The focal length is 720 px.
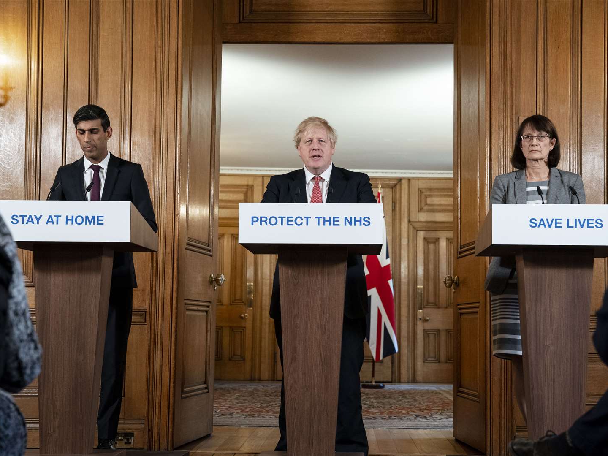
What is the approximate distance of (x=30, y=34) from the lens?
3.95 metres

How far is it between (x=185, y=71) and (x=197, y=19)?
0.40 metres

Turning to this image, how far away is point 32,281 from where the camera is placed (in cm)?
383

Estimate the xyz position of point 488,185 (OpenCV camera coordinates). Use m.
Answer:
(0.96, -0.22, 3.70)

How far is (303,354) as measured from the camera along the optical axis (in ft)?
8.09

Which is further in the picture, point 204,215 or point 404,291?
point 404,291

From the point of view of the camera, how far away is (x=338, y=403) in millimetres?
2880

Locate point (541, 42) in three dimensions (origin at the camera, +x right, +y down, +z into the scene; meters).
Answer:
(1.26, -0.99, 3.75)

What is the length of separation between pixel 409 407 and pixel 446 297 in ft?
11.7

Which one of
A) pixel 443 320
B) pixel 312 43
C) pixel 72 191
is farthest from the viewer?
pixel 443 320

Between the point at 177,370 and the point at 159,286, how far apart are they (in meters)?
0.44

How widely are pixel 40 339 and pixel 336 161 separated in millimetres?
7265

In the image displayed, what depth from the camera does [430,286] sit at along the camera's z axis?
959cm

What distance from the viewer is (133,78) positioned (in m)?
3.84

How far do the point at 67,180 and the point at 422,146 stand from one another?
607 cm

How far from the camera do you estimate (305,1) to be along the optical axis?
4.71 m

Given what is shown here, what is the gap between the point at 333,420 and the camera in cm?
245

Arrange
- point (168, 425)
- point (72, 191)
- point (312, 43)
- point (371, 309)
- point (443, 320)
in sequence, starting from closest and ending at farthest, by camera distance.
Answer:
point (72, 191) → point (168, 425) → point (312, 43) → point (371, 309) → point (443, 320)

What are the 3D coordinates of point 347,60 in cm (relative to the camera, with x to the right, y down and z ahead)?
(36, -139, 591)

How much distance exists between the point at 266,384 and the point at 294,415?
673cm

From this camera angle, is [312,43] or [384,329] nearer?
[312,43]

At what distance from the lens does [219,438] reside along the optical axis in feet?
13.4

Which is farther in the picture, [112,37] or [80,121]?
[112,37]
